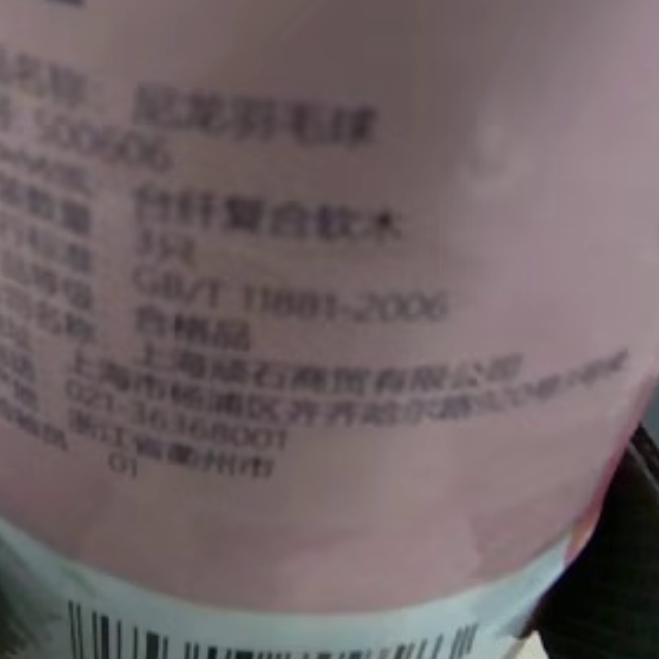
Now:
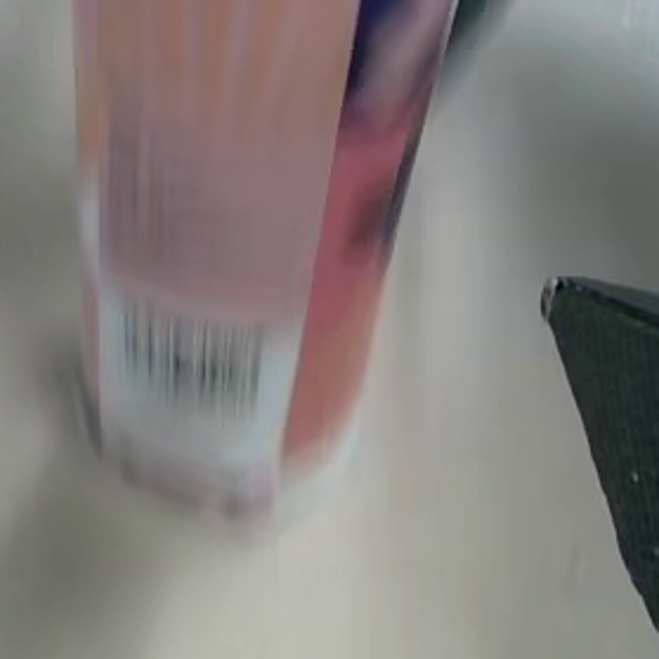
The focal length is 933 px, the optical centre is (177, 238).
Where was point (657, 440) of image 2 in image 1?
on the gripper
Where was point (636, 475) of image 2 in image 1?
on the gripper
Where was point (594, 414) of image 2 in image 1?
on the gripper
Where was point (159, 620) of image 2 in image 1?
out of view
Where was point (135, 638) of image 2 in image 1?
out of view
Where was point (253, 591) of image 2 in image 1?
out of view
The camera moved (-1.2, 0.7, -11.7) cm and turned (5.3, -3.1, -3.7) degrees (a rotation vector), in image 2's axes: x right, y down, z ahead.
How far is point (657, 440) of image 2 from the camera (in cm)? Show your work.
Match in image 1: it moves with the camera, so can't triangulate
Estimated depth ≈ 8.1 cm
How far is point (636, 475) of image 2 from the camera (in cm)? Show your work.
Match in image 1: it moves with the camera, so can't triangulate
Estimated depth ≈ 8.5 cm
